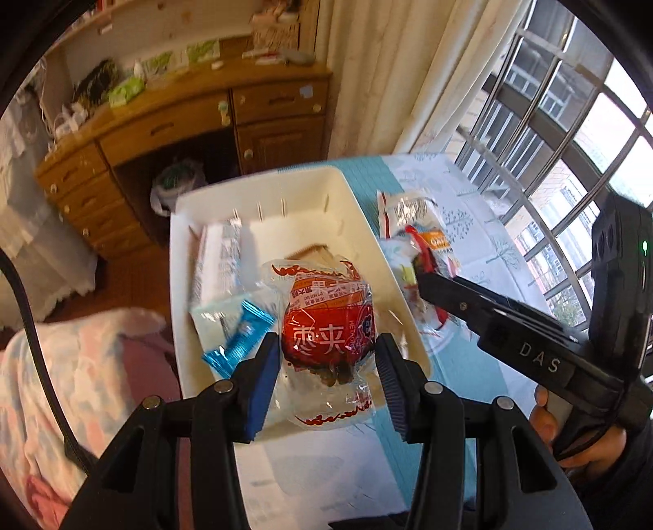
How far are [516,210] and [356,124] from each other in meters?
0.540

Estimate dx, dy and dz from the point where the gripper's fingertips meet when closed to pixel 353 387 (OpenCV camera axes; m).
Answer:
(0.014, 0.018, -0.019)

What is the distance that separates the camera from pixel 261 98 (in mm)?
651

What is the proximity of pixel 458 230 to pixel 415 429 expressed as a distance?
46.2cm

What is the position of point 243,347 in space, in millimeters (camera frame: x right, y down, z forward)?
(-75, 66, 219)

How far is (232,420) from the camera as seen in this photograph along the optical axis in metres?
0.065

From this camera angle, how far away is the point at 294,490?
0.224 meters

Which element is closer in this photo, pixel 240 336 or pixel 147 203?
pixel 240 336

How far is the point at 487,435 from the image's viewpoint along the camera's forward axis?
0.056 metres

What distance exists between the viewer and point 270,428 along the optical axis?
0.214 meters

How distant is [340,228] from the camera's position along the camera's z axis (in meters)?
0.377

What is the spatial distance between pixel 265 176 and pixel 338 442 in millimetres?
363

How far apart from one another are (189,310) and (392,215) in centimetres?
32.7

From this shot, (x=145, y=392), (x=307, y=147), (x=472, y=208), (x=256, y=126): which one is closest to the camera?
(x=145, y=392)

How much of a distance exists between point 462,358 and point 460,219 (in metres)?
0.281

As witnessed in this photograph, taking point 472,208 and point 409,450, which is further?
point 472,208

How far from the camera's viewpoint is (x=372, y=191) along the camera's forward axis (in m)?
0.455

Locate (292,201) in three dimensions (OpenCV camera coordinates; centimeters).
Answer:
(-5.0, -11.8, 38.2)

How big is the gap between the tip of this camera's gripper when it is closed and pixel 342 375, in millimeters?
26

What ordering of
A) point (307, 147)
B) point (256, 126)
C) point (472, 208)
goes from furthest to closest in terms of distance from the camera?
point (307, 147), point (256, 126), point (472, 208)

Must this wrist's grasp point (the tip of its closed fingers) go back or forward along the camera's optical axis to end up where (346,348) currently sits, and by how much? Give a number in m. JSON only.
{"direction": "back", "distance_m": 0.028}

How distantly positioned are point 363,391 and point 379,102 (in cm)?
56.6

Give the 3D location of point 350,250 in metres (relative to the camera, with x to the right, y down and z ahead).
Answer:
(0.037, -0.037, 0.361)

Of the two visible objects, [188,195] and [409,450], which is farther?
[188,195]

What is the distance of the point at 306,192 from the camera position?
1.226 feet

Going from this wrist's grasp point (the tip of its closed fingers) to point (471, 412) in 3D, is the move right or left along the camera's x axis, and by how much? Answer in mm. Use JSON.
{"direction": "right", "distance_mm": 49}

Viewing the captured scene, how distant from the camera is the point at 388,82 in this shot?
390 millimetres
